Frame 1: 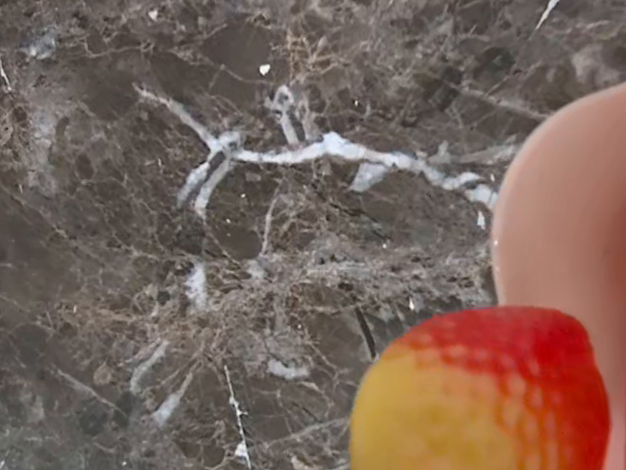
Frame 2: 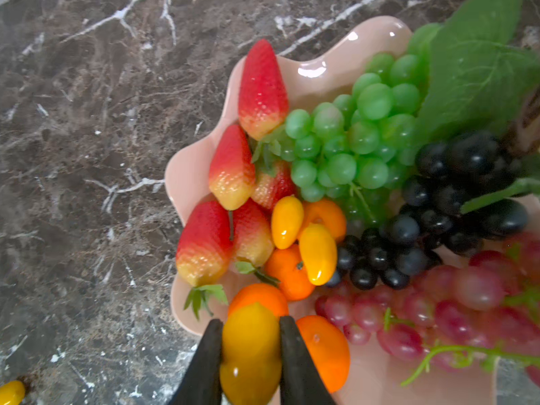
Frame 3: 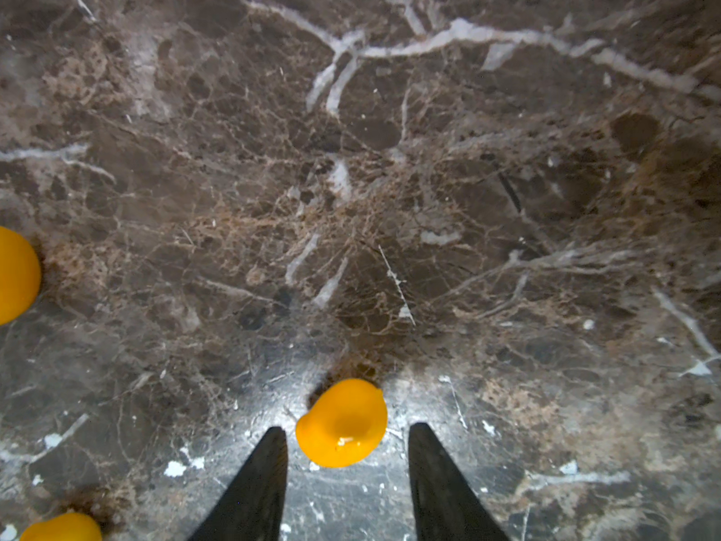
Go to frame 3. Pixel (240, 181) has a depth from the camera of 127 mm.
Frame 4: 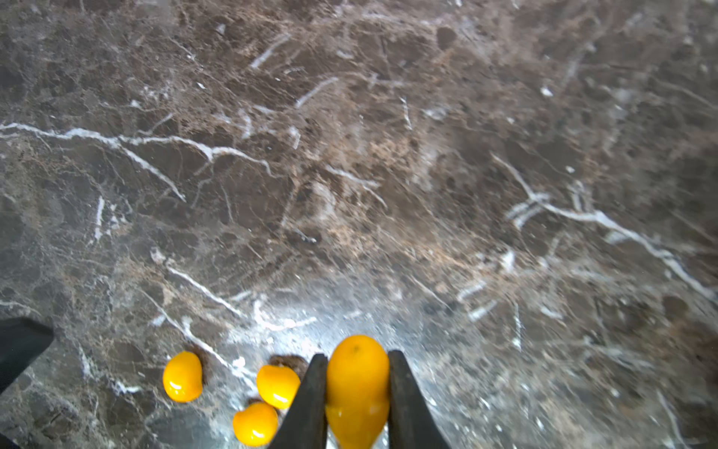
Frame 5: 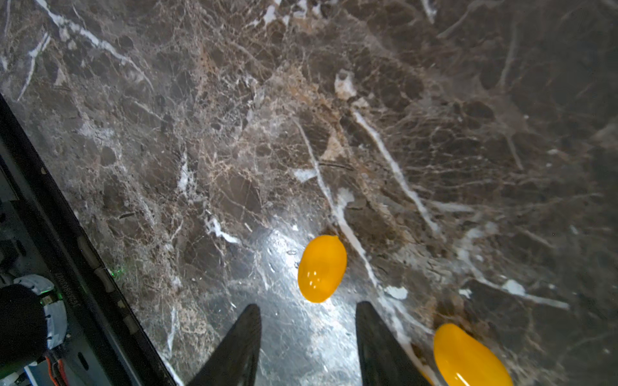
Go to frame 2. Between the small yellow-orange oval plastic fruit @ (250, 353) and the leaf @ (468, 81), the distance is 156 mm.
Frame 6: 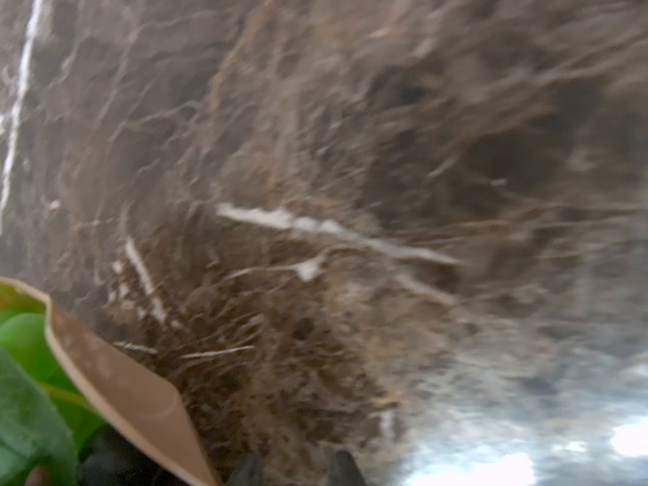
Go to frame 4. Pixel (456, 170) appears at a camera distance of 198 mm.
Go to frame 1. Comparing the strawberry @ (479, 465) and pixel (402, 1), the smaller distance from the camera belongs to the strawberry @ (479, 465).
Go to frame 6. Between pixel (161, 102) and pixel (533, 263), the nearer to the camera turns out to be pixel (533, 263).
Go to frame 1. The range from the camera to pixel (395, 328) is 206 mm.
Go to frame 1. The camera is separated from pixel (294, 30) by 235 mm.
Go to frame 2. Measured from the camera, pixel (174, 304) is 156 mm away.
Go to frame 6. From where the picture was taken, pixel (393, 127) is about 110 mm away.
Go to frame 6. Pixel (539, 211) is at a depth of 100 mm.
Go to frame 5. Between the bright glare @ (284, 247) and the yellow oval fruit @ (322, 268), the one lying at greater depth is the bright glare.
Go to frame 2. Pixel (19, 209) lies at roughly 273 mm from the camera.
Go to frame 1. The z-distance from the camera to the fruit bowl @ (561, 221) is 130 mm.
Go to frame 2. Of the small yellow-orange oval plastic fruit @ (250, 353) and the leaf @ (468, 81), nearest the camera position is the small yellow-orange oval plastic fruit.
